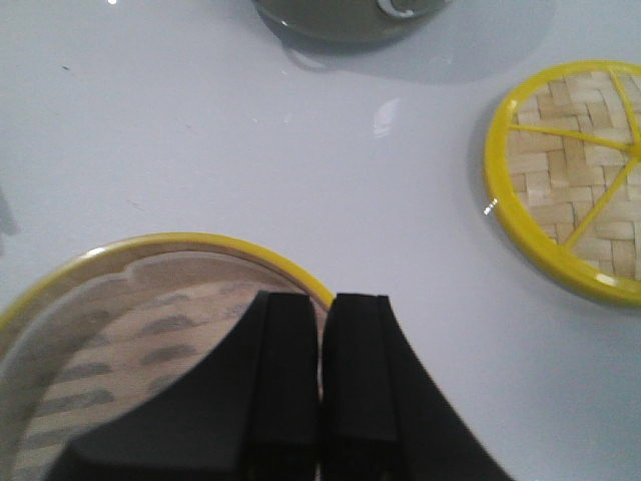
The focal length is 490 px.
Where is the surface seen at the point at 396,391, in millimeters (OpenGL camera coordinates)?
(12, -29, -82)

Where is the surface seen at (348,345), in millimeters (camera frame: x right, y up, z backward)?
(5, -24, -93)

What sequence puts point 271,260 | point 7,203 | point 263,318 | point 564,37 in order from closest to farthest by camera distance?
point 263,318 → point 271,260 → point 7,203 → point 564,37

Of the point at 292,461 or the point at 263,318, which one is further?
the point at 263,318

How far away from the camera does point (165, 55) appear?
48.5 cm

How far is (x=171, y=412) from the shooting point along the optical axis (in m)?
0.071

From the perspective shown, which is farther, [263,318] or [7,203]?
[7,203]

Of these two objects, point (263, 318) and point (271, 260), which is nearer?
point (263, 318)

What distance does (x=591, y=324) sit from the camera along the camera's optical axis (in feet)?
1.215

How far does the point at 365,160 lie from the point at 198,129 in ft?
0.506

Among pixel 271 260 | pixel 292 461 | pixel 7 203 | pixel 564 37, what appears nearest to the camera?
pixel 292 461

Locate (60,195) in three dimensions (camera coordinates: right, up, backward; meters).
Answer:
(-0.222, 0.019, -0.422)

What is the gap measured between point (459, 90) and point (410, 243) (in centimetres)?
16.3

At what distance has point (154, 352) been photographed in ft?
0.909

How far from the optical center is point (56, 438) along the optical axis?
260 mm

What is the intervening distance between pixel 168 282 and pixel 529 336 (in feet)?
0.856

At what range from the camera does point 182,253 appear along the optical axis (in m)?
0.281

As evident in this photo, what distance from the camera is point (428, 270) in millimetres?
390

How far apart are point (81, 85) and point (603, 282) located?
480 millimetres

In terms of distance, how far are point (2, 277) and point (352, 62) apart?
355 mm

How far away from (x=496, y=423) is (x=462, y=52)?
1.093 ft

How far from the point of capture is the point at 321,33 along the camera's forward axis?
17.88 inches

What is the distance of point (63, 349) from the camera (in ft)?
0.902
